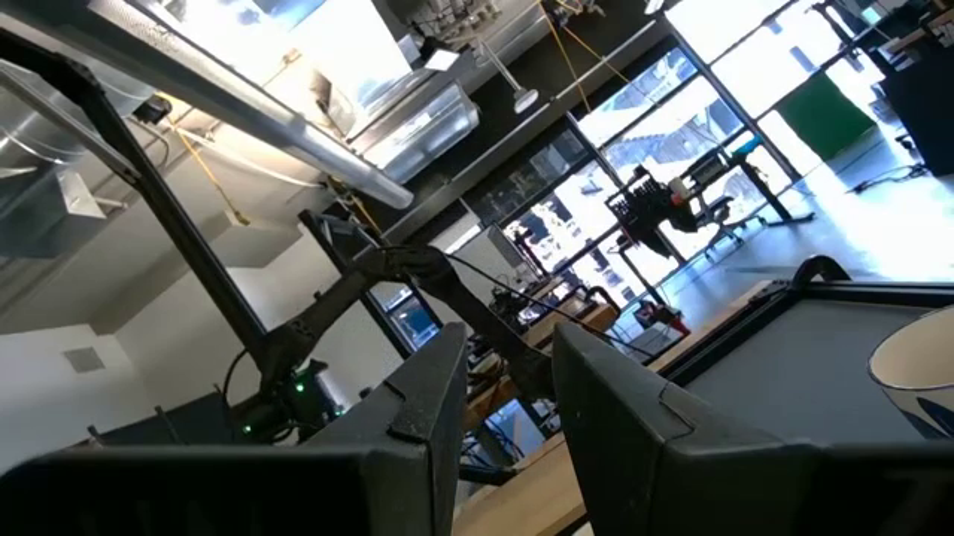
What 3D move, in the hand's own frame, puts the fingertips on the blue-flowered mug in centimetres? No need to be exact. Answer in JSON. Positive means right and down and forward.
Answer:
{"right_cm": 23, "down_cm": 9, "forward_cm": 14}
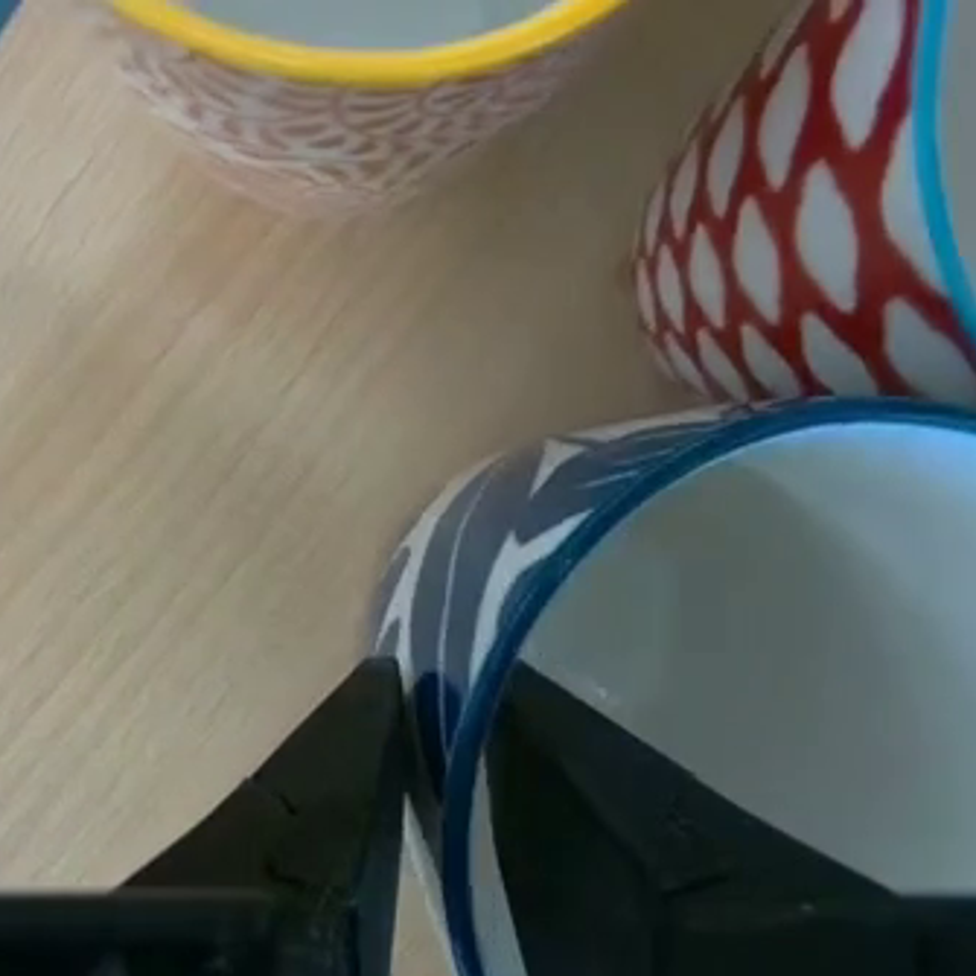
What 3D move, in the hand's own frame, puts the fingertips on the yellow-rimmed mug in centimetres? No need to be exact. Answer in JSON. Use signs: + is right and down and forward.
Answer:
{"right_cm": -1, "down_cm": -6, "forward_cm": 1}
